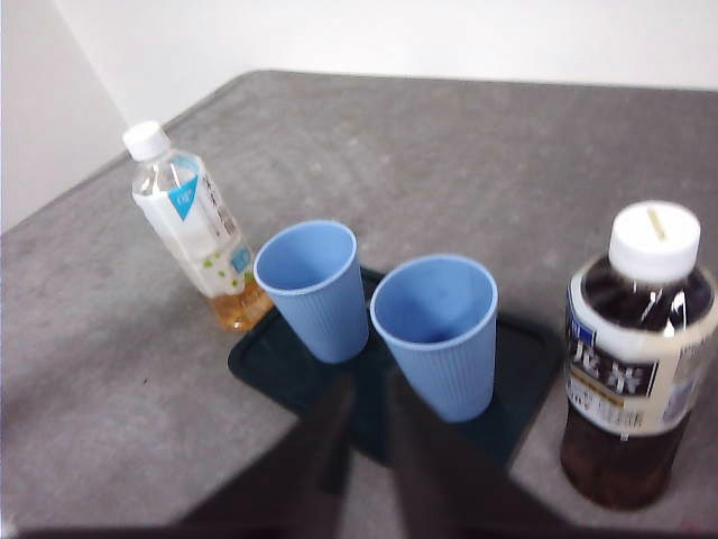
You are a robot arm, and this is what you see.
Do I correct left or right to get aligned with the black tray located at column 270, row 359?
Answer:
Left
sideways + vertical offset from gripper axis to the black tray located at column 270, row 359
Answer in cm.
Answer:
Left 8.9 cm; down 17.5 cm
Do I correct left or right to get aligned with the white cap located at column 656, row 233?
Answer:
Right
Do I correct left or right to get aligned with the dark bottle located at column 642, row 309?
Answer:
Right
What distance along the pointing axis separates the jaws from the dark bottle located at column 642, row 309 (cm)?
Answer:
Roughly 8.4 cm
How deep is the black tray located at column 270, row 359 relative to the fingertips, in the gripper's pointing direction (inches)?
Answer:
Roughly 11.8 in
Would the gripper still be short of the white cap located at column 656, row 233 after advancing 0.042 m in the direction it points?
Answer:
Yes
